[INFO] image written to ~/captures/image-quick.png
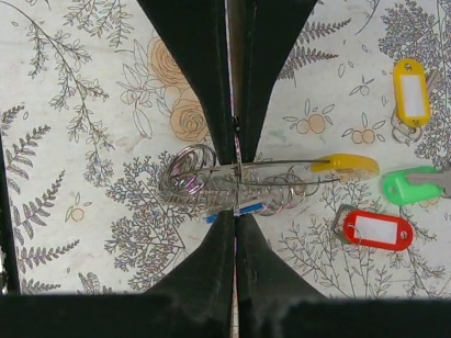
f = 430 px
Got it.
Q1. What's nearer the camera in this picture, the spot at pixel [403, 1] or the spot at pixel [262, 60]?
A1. spot at pixel [262, 60]

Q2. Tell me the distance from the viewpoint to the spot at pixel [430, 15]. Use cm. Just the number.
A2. 30

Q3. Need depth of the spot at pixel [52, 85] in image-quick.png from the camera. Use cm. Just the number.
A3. 27

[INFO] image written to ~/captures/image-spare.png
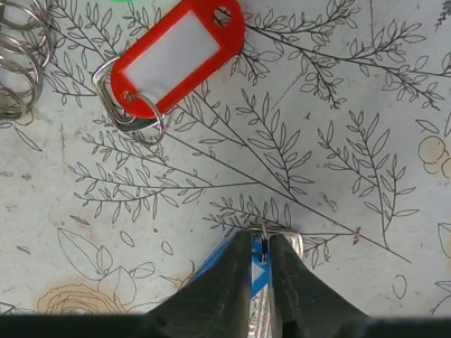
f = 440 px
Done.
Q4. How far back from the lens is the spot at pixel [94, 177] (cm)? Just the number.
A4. 16

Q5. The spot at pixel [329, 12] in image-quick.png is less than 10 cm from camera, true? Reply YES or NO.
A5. NO

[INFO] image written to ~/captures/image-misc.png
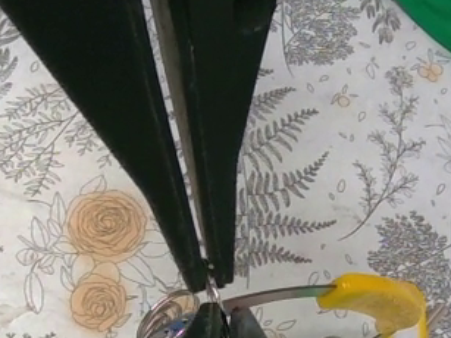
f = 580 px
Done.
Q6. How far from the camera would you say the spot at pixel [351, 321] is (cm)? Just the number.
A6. 28

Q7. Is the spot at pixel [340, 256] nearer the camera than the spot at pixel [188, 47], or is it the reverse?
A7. spot at pixel [188, 47]

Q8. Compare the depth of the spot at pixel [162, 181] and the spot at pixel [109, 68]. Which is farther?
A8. spot at pixel [162, 181]

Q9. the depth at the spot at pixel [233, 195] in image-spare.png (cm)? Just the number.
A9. 16

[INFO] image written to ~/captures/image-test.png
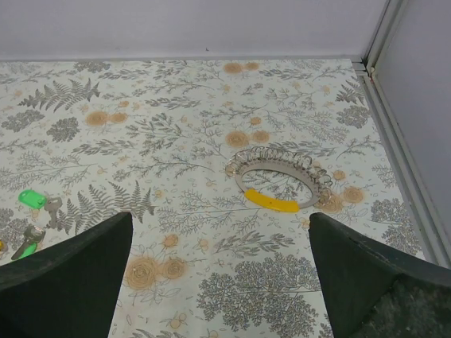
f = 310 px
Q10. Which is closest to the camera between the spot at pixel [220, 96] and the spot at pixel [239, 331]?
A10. spot at pixel [239, 331]

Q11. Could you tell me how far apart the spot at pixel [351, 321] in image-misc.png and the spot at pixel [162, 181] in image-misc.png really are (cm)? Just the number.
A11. 19

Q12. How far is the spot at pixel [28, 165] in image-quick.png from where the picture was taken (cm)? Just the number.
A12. 26

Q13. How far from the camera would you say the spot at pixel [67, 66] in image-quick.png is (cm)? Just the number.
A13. 27

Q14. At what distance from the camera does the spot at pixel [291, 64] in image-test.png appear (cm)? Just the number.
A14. 66

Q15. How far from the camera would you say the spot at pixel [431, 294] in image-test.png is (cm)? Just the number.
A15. 6

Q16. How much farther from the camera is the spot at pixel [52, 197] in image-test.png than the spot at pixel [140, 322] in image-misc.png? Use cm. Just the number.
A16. 20

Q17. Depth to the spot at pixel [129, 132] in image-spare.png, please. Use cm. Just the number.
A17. 15

